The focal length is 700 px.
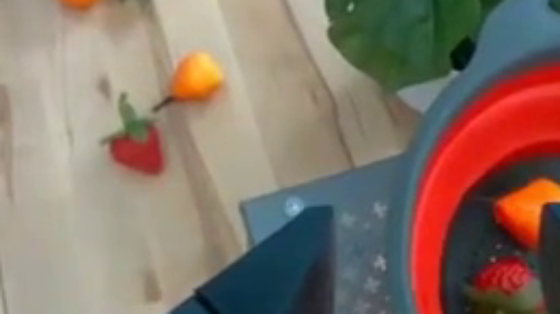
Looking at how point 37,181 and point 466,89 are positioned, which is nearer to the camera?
point 466,89

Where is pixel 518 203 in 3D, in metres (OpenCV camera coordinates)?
(0.105, 0.020, 0.299)

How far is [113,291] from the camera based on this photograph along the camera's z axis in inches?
17.68

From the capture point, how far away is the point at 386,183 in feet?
1.091

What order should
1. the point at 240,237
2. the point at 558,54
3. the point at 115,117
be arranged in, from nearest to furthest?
the point at 558,54 < the point at 240,237 < the point at 115,117

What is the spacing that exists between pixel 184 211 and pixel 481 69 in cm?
25.7

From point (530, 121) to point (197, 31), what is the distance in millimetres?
291

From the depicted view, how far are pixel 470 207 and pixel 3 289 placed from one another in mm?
289

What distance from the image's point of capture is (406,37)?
32.7 cm

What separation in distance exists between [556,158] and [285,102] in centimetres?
22.4

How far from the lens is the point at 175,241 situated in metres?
0.461

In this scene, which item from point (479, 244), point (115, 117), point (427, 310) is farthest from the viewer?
point (115, 117)

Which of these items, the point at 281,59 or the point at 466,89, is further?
the point at 281,59

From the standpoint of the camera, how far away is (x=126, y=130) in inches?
18.46

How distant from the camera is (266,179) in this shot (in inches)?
18.85

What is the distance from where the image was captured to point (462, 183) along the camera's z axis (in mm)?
297

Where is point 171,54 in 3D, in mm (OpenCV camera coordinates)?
(-75, -73, 515)

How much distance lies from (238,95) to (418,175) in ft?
0.893

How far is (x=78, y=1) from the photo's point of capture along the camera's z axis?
1.691 ft

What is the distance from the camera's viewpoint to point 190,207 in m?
0.470

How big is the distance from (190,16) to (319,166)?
15.1 cm

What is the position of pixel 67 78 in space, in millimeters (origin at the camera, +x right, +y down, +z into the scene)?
(-143, -55, 506)
